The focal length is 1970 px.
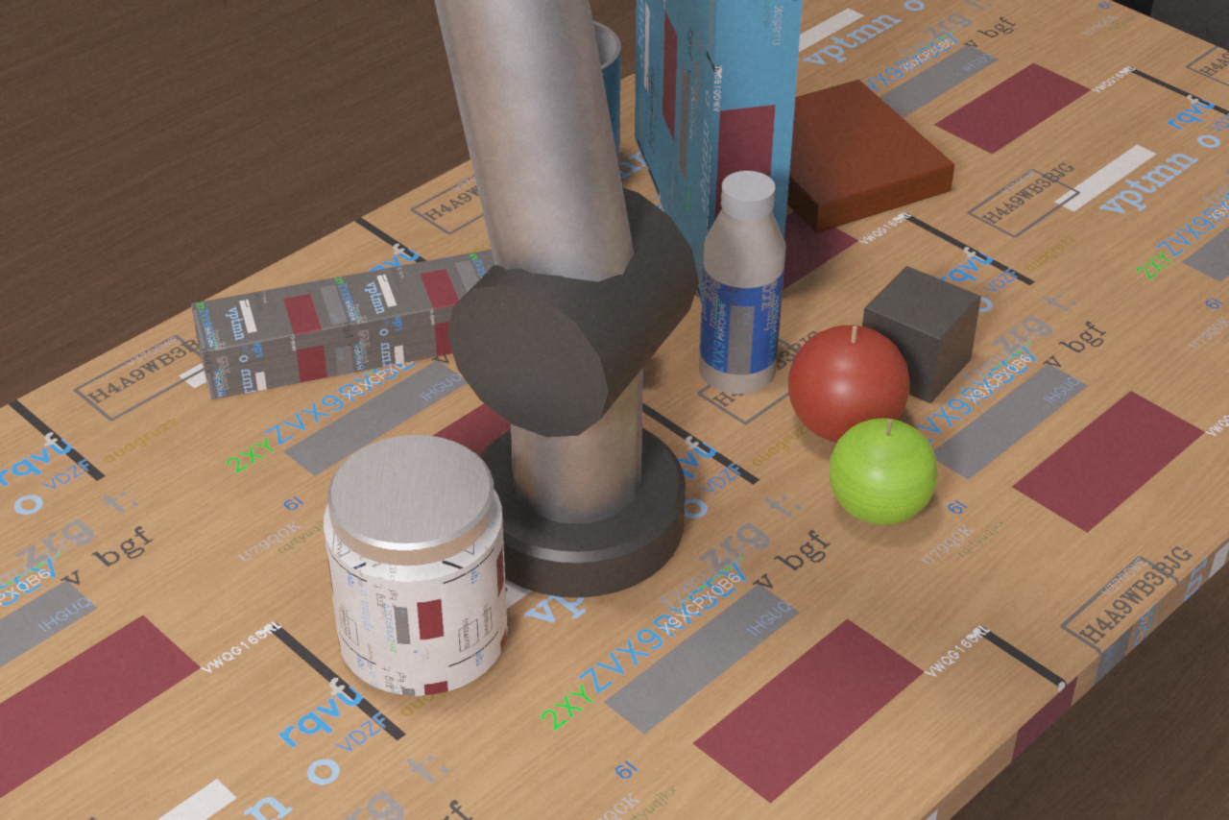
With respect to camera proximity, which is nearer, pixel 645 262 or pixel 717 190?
pixel 645 262

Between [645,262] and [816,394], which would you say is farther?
[816,394]

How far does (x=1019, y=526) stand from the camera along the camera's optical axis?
1.107 metres

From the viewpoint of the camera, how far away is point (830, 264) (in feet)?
4.229

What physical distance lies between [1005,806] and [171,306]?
1.266 meters

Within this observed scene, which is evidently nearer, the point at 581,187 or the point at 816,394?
the point at 581,187

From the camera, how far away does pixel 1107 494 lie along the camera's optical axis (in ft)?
3.700

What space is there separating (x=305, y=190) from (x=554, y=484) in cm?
183.2

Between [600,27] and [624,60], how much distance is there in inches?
69.83

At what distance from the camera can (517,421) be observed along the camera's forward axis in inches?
39.42

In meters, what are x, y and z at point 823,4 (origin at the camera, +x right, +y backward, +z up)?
(0.163, -1.541, 0.317)

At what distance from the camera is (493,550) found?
3.192 feet

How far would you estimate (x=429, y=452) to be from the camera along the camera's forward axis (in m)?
0.988

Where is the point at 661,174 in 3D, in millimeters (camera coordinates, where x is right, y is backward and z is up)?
(31, -1325, 158)

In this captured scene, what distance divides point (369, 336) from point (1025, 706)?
1.464 ft

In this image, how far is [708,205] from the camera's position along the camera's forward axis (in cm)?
119.9

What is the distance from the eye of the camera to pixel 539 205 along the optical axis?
929 mm
